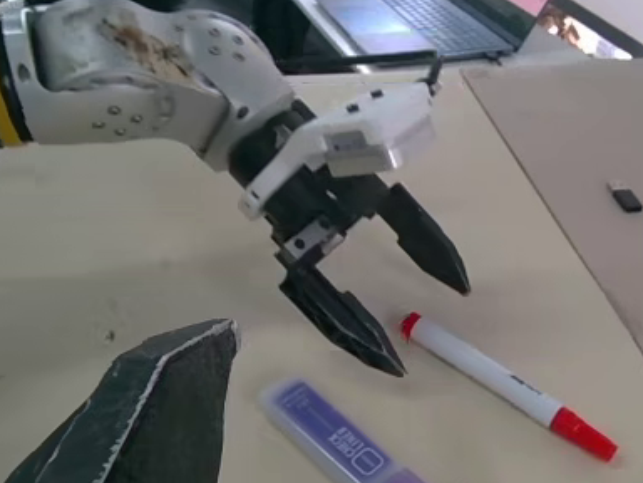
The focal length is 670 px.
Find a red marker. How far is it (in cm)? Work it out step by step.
Location: (461, 354)
Edge pixels: (403, 320), (614, 454)
Apparent size = √((614 - 403)² + (454 - 320)²) = 250 px
Physical size ≈ 12.6 cm
Distance = focal length · physical size / apparent size = 670 · 12.6 / 250 = 33.8 cm
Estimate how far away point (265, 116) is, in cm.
32.5
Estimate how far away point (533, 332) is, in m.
0.381
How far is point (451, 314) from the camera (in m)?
0.385
